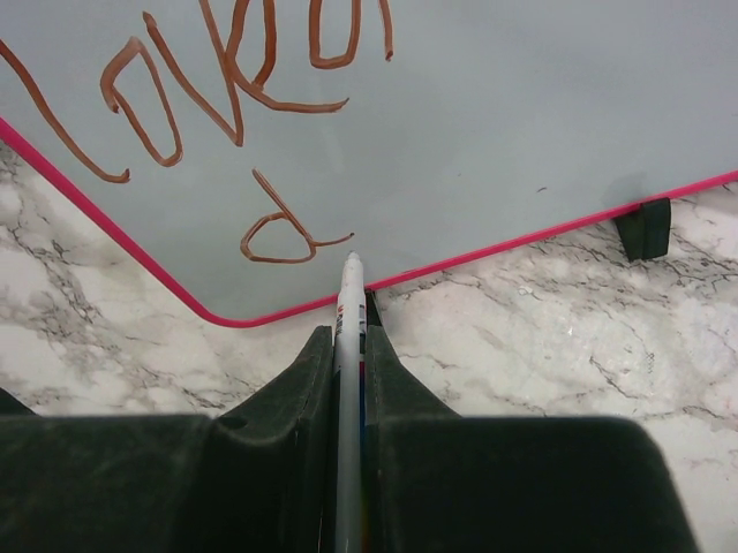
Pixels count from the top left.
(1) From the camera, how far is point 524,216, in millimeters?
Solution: 224
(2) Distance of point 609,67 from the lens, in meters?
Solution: 0.170
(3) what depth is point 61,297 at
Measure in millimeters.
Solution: 310
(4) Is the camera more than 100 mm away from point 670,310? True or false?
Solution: True
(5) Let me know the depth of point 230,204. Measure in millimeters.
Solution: 195
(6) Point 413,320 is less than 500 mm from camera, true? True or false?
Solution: True
